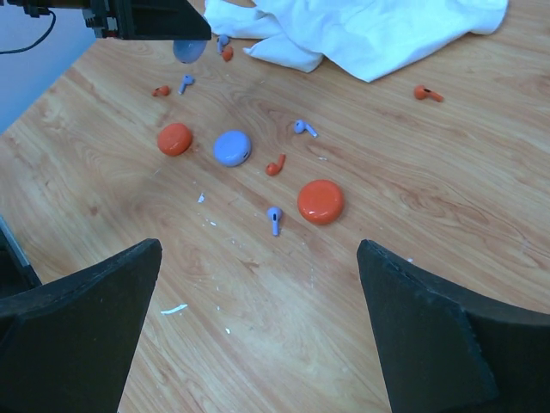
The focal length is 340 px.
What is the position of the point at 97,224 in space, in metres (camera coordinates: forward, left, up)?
(0.463, 0.244, -0.028)

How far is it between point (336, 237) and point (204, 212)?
166 mm

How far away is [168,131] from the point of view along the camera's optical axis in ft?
1.533

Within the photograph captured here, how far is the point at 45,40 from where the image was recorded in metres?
0.637

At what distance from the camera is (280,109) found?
44.6 centimetres

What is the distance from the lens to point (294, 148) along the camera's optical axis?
0.413m

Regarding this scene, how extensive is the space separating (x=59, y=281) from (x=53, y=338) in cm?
2.1

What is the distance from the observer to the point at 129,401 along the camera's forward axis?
34.5 centimetres

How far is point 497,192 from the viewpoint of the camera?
31.9 centimetres

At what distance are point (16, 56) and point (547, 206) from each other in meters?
0.841

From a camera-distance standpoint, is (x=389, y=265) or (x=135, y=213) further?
(x=135, y=213)

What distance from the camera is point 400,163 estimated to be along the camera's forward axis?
1.187 ft

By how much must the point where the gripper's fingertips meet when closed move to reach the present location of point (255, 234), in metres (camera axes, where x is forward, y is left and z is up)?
(0.231, 0.013, -0.015)

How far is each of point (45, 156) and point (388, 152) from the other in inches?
21.79

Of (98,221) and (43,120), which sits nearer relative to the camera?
(98,221)

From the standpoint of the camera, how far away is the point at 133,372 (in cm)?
35.7

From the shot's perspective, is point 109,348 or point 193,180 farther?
point 193,180

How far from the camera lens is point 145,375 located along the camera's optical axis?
351 mm

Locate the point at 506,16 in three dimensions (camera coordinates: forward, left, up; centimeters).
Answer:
(39.7, -28.0, 22.4)

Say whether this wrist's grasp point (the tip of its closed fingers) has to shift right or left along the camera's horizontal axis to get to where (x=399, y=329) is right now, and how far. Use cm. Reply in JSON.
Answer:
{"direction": "right", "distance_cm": 4.7}

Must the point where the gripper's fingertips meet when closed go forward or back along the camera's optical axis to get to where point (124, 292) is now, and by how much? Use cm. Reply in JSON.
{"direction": "back", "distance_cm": 3.4}

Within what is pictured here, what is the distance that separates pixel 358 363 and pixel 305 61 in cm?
36.2

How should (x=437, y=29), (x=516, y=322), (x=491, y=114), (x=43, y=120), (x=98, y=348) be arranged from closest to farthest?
(x=516, y=322) → (x=98, y=348) → (x=491, y=114) → (x=437, y=29) → (x=43, y=120)

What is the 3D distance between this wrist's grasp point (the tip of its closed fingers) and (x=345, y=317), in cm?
20.2

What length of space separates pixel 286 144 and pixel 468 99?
211mm

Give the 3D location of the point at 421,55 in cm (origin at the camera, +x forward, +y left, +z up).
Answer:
(40.2, -18.1, 18.0)

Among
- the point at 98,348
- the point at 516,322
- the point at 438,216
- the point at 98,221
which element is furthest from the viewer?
the point at 98,221
